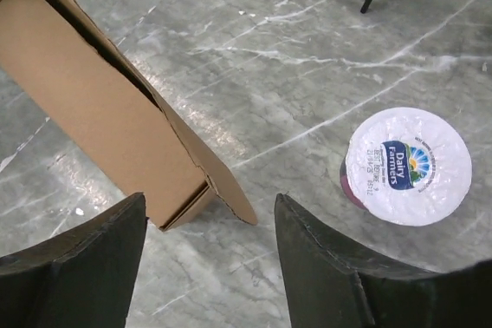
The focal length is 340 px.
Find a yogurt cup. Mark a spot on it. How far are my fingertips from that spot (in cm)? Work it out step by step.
Where the fingertips would meet: pixel (209, 201), depth ≈ 14.9 cm
Yogurt cup: pixel (406, 170), depth ≈ 20.9 cm
Forward = object depth - fingertip depth = 20.9 - 14.9 = 6.0 cm
Right of the fingertips ≈ 12.0 cm
Down from the fingertips ≈ -1.2 cm
Total distance = sqrt(forward^2 + right^2 + down^2) = sqrt(6.0^2 + 12.0^2 + (-1.2)^2) = 13.5 cm
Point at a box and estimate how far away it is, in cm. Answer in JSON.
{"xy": [35, 30], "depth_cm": 21.0}
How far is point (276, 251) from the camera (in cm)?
26.9
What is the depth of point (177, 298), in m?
0.272
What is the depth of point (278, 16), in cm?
30.3
